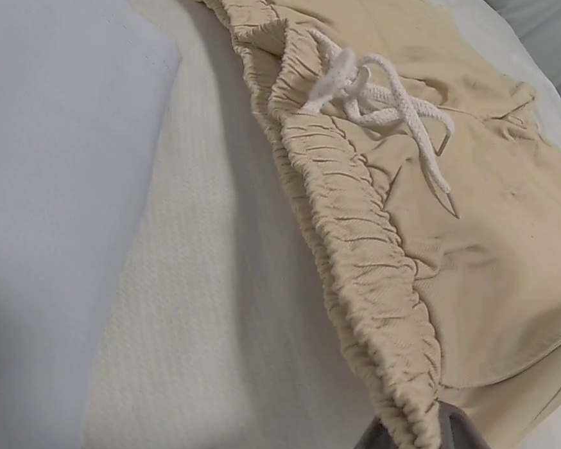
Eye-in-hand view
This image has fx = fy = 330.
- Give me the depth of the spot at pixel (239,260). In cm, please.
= 12.4
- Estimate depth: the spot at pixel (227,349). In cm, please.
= 10.7
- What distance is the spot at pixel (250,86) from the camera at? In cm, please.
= 14.9
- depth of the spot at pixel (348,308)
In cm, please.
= 9.2
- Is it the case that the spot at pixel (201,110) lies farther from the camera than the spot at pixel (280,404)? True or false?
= True.
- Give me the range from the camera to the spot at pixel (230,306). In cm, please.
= 11.4
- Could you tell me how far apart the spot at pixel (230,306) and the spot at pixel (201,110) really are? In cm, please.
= 8.7
